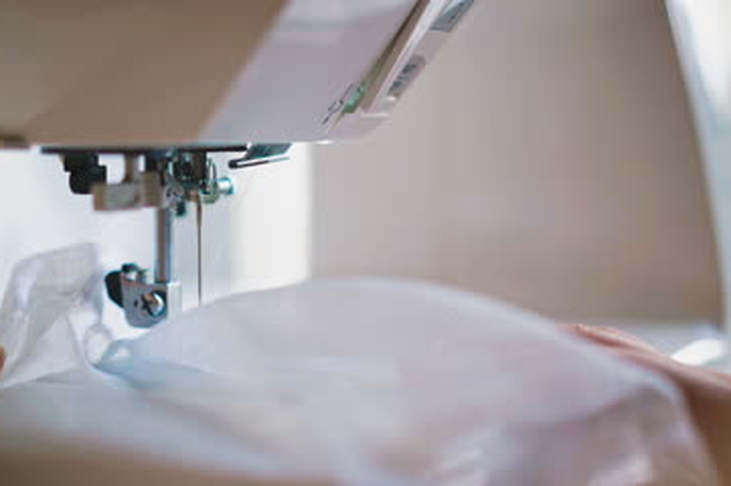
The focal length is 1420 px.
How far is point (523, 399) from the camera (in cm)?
22.0
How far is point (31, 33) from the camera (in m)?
0.251
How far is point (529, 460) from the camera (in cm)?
21.8
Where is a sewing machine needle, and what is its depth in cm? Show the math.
Position in the image: (199, 252)
Edge pixels: (199, 195), (199, 306)
Span in pixels = 306 - 195 = 111 px
Real span ≈ 2.7 cm
Depth = focal length × real span / span in pixels = 1420 × 2.7 / 111 = 34.5 cm
